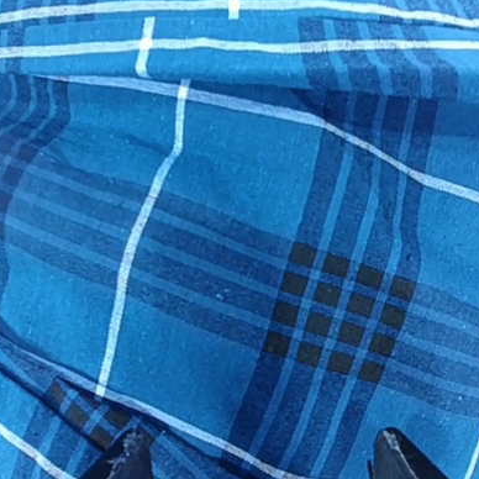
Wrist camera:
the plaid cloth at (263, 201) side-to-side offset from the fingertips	0.1 centimeters to the right
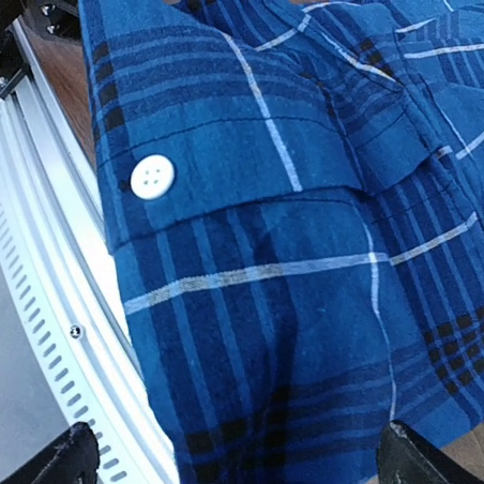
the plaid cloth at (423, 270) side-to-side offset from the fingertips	8.6 centimeters to the right
